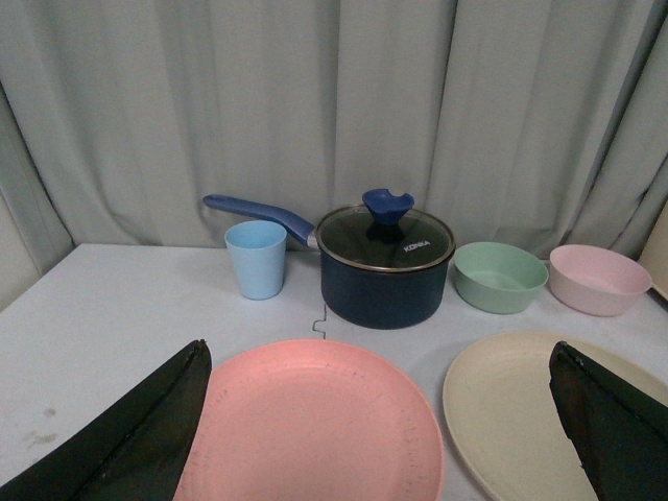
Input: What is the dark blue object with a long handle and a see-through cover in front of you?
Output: A lidded saucepan
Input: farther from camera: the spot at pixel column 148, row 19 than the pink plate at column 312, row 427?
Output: yes
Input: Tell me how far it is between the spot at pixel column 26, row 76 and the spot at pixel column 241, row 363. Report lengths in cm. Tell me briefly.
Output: Roughly 43cm.
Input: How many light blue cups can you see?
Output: One
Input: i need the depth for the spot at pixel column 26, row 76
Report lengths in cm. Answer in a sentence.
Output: The depth is 49cm.
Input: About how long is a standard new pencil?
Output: About 19 cm
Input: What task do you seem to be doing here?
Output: Handling or arranging kitchenware on a table
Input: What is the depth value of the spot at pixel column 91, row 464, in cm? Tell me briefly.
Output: Estimated at 6cm.
